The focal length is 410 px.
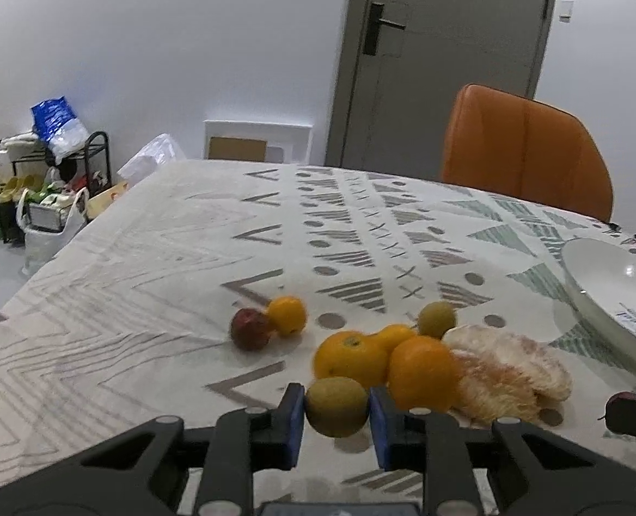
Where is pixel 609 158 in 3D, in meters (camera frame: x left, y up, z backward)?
(-0.988, 0.372, -1.101)

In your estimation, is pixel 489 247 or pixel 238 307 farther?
pixel 489 247

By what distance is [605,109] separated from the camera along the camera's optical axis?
1.101 m

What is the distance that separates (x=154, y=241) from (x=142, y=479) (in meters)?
0.284

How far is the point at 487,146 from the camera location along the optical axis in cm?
74.5

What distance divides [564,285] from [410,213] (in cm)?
17.7

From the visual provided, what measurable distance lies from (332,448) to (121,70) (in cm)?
182.0

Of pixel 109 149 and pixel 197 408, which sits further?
pixel 109 149

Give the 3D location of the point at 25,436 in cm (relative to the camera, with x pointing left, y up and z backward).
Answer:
(14.7, -8.3, -14.7)

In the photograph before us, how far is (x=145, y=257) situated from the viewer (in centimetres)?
29.7

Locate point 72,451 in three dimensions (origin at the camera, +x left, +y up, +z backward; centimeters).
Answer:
(11.7, -8.7, -14.8)

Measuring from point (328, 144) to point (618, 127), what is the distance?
1158 mm

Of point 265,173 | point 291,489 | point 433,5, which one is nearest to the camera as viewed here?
point 291,489

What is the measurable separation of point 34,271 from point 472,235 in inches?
66.59

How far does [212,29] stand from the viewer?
4.718ft

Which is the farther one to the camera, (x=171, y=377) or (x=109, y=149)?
(x=109, y=149)

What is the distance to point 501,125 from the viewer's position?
75.6 cm

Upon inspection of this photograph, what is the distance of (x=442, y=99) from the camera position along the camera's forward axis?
1.597m

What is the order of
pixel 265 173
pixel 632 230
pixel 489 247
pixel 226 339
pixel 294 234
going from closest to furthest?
pixel 226 339
pixel 294 234
pixel 489 247
pixel 265 173
pixel 632 230

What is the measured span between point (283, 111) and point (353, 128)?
0.303m

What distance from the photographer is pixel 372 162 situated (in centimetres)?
173.5

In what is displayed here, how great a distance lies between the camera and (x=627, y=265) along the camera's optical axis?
0.350m

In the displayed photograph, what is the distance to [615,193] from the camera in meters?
1.075
